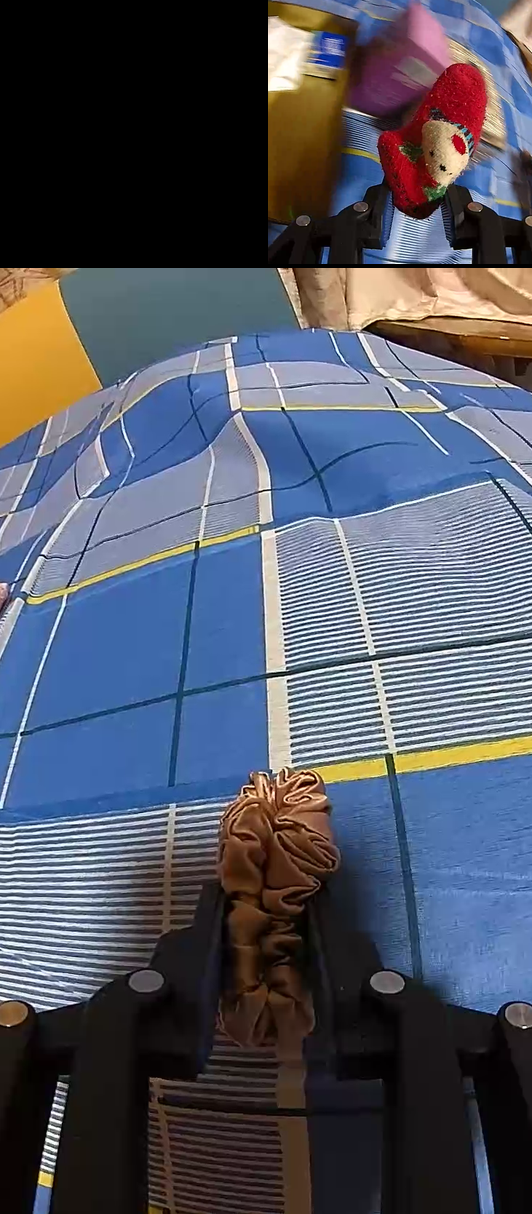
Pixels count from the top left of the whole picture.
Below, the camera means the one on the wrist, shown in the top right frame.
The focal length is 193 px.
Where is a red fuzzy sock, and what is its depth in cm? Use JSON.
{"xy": [437, 132], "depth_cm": 8.7}
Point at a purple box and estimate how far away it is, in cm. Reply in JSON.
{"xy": [396, 66], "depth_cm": 18.0}
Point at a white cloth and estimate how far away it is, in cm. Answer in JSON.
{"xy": [268, 60], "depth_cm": 16.9}
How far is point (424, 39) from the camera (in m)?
0.172
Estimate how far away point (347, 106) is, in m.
0.236
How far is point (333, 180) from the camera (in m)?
0.187
